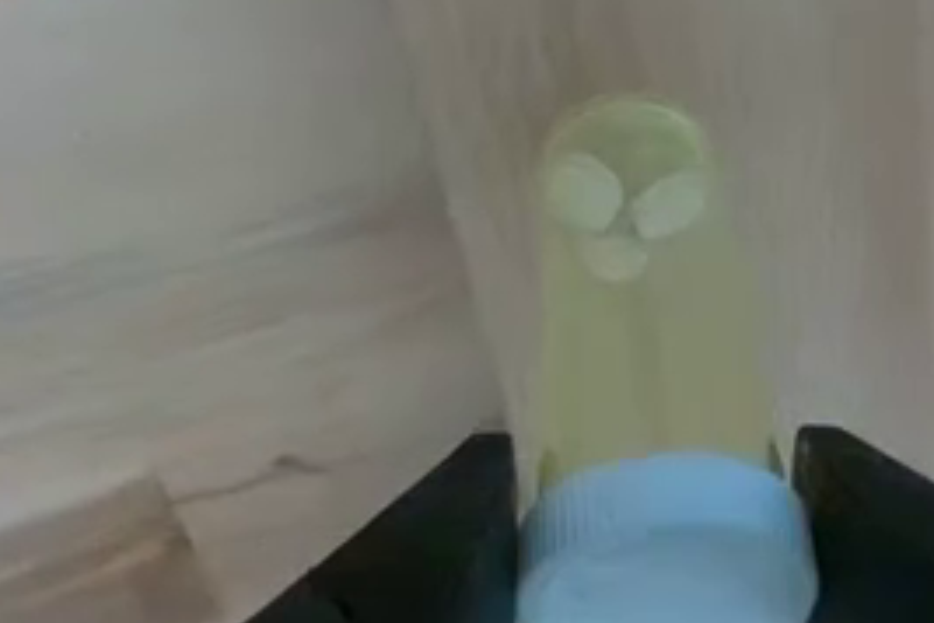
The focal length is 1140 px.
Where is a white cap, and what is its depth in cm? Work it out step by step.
Pixel: (662, 540)
Endpoints: (522, 563), (813, 563)
Size in the image = 813 − 522 = 291 px
Actual size ≈ 2.4 cm
Depth = focal length × actual size ÷ size in the image = 1140 × 2.4 ÷ 291 = 9.4 cm
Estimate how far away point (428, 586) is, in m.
0.07
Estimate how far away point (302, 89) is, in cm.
18.3
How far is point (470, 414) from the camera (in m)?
0.22
